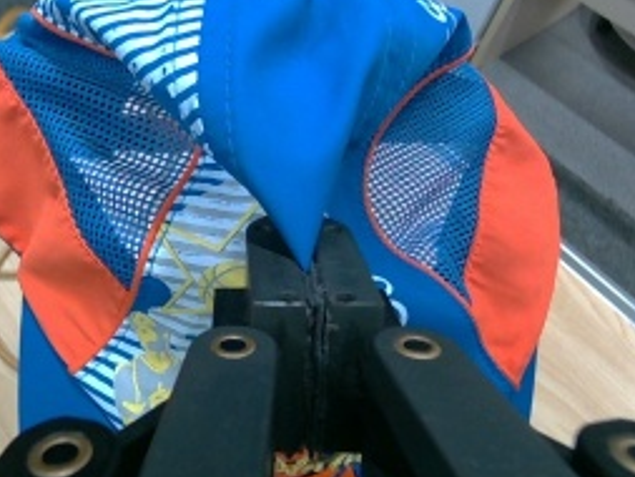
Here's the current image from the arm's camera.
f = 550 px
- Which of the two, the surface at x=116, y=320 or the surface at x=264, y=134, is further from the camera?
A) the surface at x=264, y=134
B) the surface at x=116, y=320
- B
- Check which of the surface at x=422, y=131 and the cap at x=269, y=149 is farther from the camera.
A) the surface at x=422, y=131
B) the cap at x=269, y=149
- A
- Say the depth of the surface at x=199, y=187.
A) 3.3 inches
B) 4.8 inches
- B
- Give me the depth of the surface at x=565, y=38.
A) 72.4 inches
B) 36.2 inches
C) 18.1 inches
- A
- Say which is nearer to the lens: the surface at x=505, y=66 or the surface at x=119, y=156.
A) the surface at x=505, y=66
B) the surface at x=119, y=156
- B
